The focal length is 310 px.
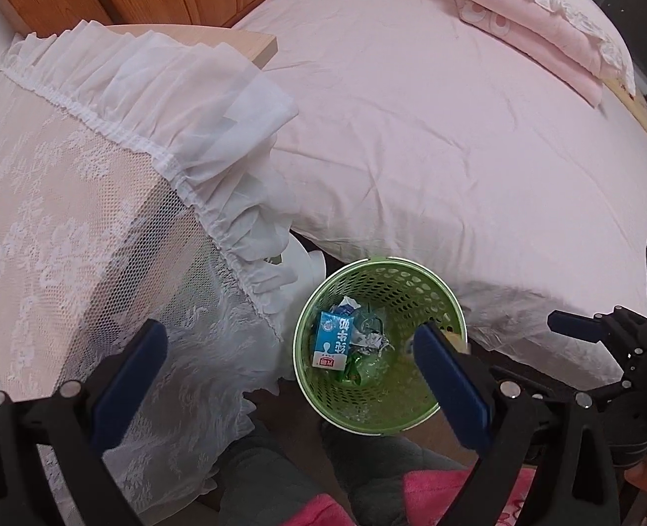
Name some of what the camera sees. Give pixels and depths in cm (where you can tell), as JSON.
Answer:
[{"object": "folded pink quilt", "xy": [537, 29]}, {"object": "lace-draped stand", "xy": [47, 218]}, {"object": "pale pink sheet", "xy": [443, 119], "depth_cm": 56.8}, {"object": "green perforated basket", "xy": [394, 287], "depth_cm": 54.9}]

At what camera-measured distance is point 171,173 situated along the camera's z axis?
157mm

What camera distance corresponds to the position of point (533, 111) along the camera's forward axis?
61.6cm

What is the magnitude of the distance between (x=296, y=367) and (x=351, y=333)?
0.253 metres

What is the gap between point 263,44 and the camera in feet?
0.607

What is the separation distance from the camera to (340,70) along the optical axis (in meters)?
0.577

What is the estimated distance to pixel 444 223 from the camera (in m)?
0.504

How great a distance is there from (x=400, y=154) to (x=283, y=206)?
351 millimetres

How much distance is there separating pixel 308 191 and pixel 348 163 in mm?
87

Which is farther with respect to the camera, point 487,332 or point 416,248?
point 487,332

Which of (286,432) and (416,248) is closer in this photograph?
(416,248)

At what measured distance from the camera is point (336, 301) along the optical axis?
0.619 meters

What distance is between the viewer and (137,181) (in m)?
0.150

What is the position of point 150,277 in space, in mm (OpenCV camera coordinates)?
(-109, 10, 172)

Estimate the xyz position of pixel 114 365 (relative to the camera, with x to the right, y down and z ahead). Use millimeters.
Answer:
(-60, 32, 71)

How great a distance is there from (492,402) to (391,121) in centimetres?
58.3

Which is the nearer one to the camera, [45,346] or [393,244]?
[45,346]

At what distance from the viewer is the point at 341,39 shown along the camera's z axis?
611 mm
